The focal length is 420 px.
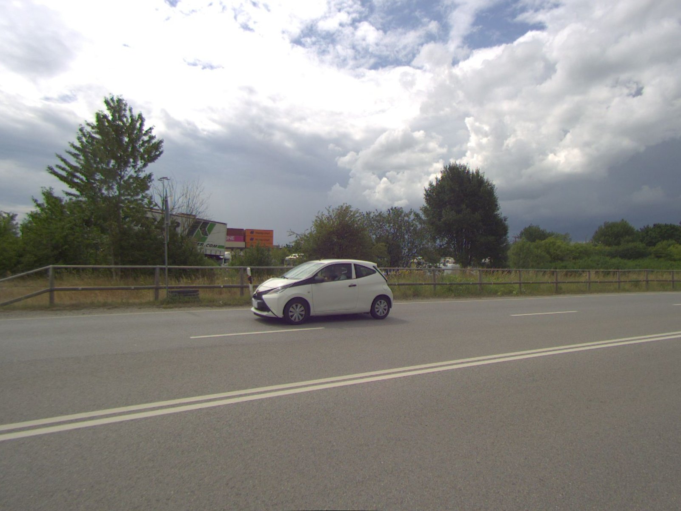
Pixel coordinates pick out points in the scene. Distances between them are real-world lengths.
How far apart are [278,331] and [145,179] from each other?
48.3 ft

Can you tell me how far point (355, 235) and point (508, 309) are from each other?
12.8 meters

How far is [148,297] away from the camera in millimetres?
12286

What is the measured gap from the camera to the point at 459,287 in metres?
18.5

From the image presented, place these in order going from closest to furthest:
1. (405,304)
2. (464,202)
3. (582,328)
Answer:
(582,328) → (405,304) → (464,202)

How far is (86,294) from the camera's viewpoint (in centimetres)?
1299

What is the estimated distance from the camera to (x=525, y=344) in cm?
749

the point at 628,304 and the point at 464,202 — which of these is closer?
the point at 628,304

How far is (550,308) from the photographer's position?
42.9ft

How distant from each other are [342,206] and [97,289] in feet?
46.0

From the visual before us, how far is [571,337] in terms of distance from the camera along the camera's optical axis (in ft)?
27.3

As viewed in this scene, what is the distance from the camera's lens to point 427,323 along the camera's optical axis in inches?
376

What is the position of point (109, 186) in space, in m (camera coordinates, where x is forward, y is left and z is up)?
(19.33, 10.70, 3.07)

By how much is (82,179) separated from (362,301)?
55.1 ft

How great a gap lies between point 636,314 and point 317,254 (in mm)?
15500

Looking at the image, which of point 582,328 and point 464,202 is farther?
point 464,202

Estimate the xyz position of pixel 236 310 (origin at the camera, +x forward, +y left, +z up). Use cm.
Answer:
(1099, 275, -138)

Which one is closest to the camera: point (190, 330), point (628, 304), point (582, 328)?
point (190, 330)

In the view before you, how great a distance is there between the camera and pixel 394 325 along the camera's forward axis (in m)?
9.19

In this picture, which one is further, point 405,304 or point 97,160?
point 97,160

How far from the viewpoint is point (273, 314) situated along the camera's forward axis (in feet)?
34.1

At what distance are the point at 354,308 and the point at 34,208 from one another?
876 inches

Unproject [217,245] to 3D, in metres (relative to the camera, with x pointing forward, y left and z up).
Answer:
(41.66, 12.24, 0.94)
